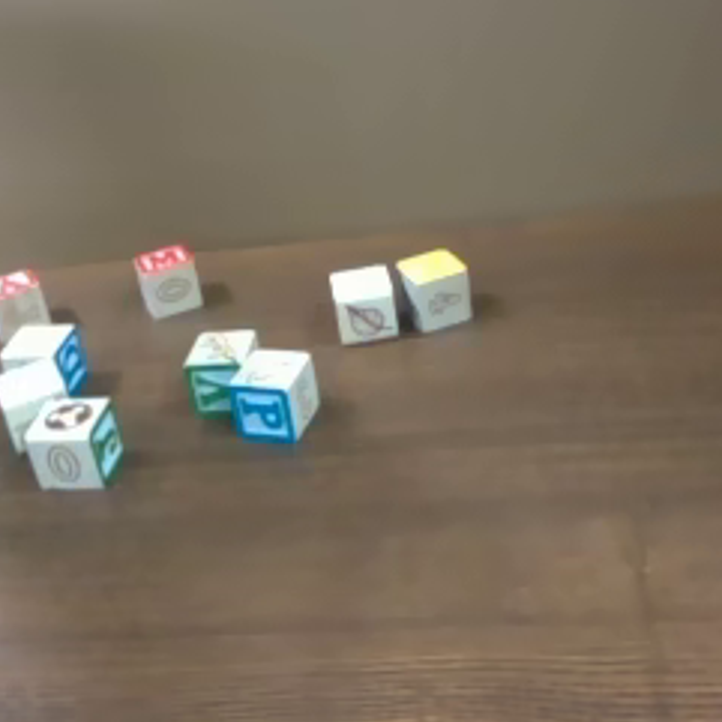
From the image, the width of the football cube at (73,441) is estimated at 41 millimeters.
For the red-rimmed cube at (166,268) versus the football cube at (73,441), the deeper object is the red-rimmed cube.
